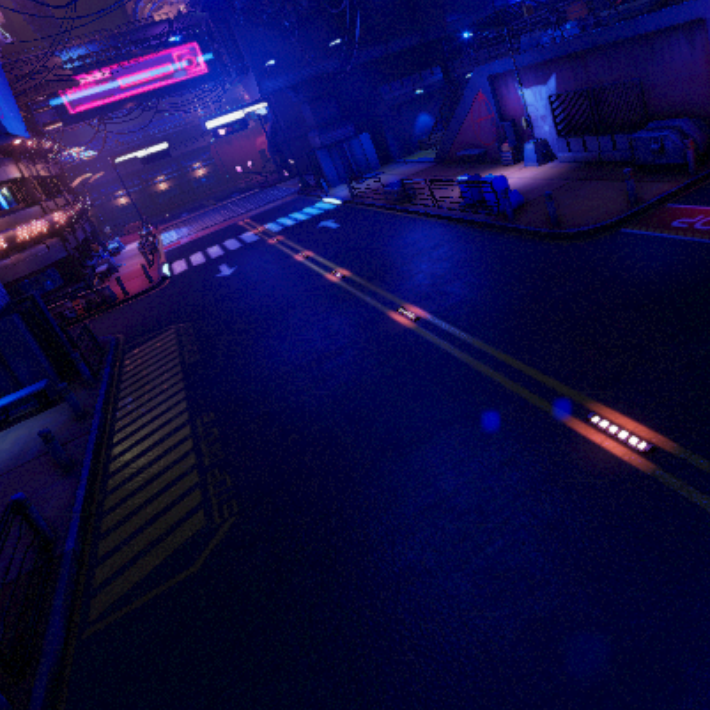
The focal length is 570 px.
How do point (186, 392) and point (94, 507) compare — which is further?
point (186, 392)

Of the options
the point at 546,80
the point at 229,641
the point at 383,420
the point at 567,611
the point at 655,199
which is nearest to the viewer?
the point at 567,611

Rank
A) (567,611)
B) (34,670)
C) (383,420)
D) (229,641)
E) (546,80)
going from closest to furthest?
(567,611), (229,641), (34,670), (383,420), (546,80)

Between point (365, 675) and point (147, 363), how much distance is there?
14.6 metres

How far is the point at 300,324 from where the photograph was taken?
17.0 metres

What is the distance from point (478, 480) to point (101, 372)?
48.7 ft

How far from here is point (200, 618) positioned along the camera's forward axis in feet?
27.2

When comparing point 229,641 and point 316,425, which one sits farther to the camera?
point 316,425

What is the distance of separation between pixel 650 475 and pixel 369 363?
23.0 feet

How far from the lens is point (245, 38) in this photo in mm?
34583

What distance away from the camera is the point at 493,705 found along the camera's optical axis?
18.4 ft

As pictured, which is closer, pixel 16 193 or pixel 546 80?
pixel 546 80

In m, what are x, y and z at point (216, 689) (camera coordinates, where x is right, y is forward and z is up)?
(-1.47, 7.21, -3.70)

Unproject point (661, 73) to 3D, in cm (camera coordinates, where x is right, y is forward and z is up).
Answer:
(1000, 1635, 920)

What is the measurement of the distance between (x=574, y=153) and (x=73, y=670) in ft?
70.9

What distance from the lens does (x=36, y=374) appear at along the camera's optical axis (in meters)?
18.7

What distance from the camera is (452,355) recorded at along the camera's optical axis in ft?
38.7

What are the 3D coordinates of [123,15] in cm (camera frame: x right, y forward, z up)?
(-3228, 7985, 4818)

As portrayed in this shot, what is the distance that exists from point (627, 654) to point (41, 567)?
9257mm

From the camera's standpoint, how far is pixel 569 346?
10274mm

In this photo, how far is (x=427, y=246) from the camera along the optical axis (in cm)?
1922

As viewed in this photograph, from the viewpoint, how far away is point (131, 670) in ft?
26.4

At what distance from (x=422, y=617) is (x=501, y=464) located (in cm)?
246
